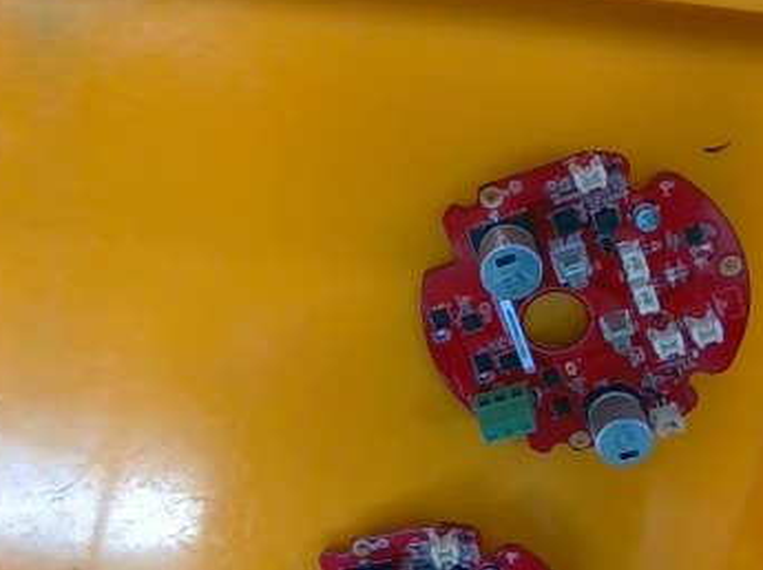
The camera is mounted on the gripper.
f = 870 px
Determine whether the circuit board located at (662, 283) is wider than 150 millimetres.
no

What is the distance between the camera and the circuit board located at (662, 283)?
240 millimetres

